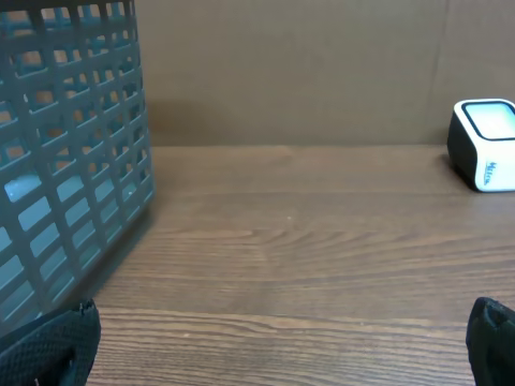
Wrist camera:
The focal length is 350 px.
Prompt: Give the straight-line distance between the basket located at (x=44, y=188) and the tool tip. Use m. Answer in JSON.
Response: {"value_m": 0.223}

